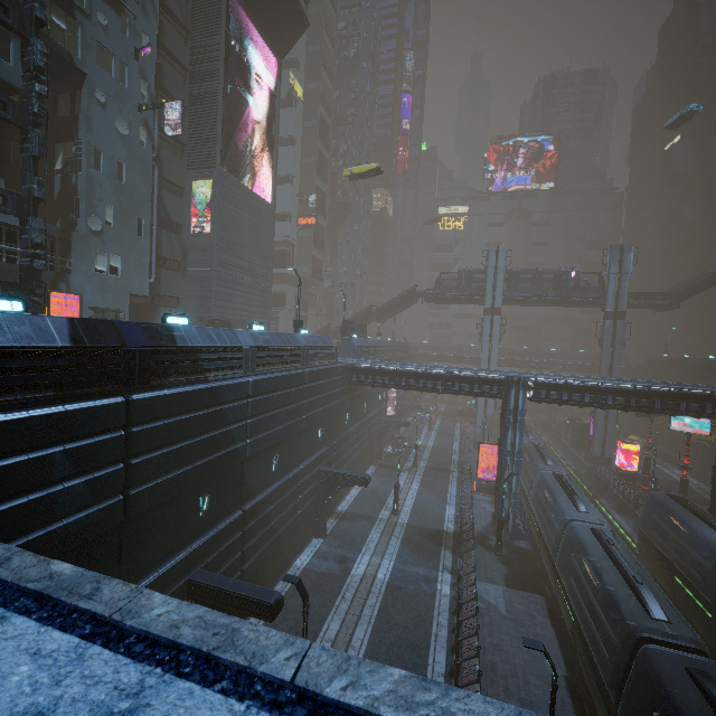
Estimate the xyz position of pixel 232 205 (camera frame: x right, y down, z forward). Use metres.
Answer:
(-10.95, -13.28, 31.14)

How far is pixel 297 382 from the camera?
20547 millimetres

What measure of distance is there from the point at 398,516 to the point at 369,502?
3.06 meters

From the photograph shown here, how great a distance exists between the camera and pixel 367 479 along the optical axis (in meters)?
23.6

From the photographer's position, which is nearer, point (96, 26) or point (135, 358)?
point (135, 358)

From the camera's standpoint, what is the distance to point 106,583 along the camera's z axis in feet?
8.24

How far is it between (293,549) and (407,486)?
606 inches

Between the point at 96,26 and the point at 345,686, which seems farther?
the point at 96,26

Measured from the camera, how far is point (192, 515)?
43.9ft

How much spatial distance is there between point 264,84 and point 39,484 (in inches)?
1802

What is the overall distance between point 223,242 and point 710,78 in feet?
349

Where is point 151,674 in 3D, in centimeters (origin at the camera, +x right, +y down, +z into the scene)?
(-111, 170, 193)

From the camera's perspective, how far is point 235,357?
15.9m

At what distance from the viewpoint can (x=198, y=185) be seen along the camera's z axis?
208 feet

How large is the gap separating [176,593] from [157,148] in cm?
2757

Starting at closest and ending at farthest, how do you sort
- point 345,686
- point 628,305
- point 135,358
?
point 345,686, point 135,358, point 628,305

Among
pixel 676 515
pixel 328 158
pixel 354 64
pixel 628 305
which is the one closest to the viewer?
pixel 676 515

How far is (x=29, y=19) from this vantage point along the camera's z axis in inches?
638

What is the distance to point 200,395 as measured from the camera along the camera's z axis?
1304cm

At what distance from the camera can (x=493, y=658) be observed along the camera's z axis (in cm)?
1609

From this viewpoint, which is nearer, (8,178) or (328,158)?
(8,178)

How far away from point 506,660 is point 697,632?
41.8 ft

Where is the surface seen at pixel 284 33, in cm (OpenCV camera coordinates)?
(-716, -3177, 3500)
